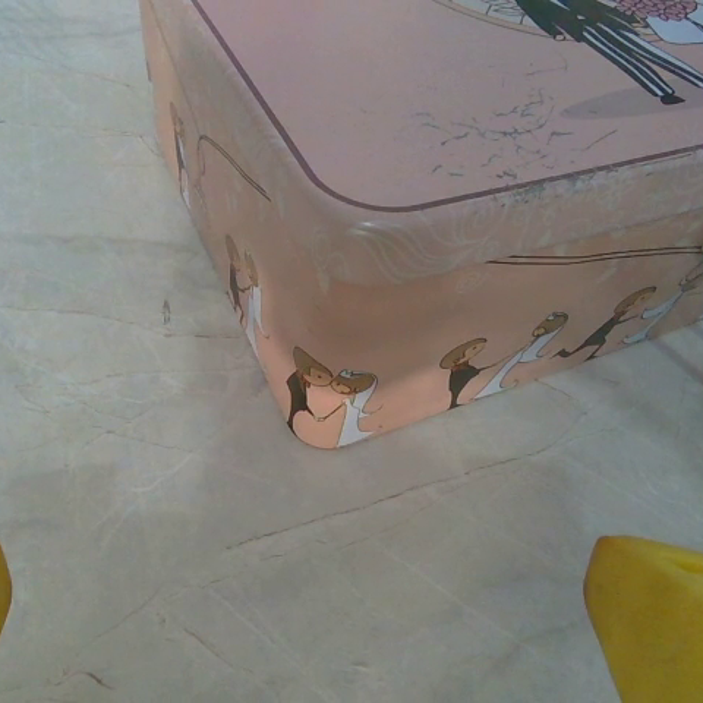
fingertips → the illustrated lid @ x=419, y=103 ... 3.8 in
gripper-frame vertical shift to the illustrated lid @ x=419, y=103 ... up: 2.6 in
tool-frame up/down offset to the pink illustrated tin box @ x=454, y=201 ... up: 2.0 in
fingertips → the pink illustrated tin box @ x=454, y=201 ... 2.7 in
